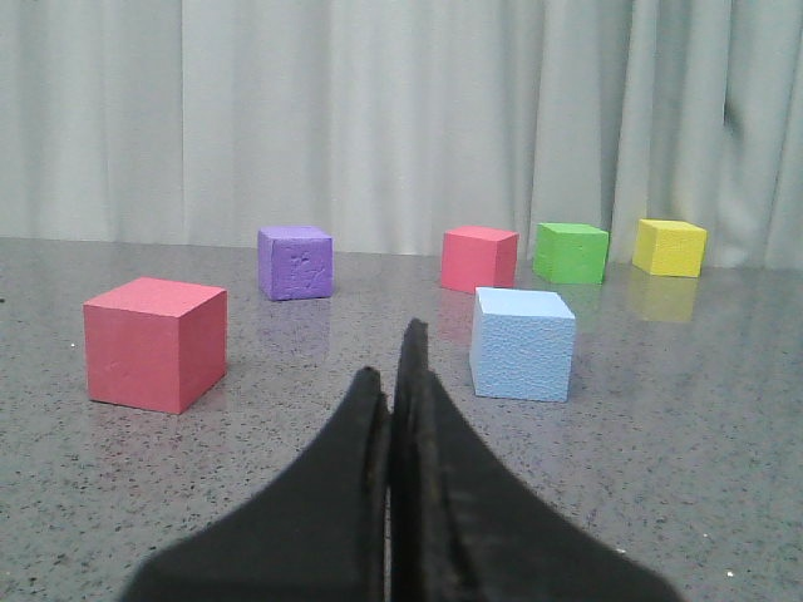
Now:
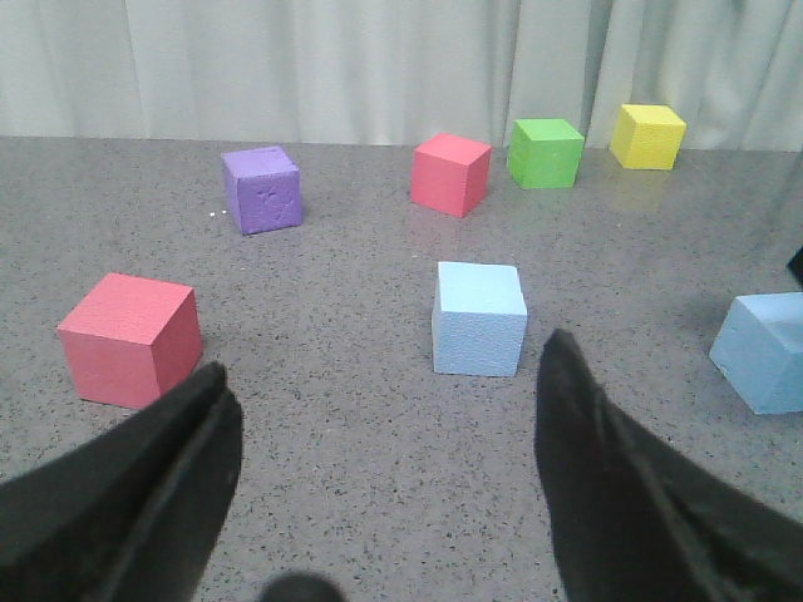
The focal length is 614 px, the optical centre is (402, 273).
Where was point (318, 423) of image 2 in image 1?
hidden
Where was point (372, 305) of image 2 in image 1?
hidden
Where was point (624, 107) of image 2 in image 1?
[642, 221]
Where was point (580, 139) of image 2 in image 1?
[604, 235]
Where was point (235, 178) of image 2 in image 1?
[270, 240]
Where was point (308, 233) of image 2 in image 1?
[337, 302]
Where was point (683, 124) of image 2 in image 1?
[703, 231]
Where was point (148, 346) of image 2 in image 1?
[176, 320]
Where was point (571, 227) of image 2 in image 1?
[606, 307]
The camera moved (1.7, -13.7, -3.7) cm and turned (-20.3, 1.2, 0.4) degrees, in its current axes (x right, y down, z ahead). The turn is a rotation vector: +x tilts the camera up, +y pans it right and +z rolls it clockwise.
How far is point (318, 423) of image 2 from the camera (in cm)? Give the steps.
In image 1: hidden, so can't triangulate
Depth ≈ 40.2 cm
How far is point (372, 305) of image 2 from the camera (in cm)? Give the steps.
In image 1: hidden, so can't triangulate
Depth ≈ 50.9 cm
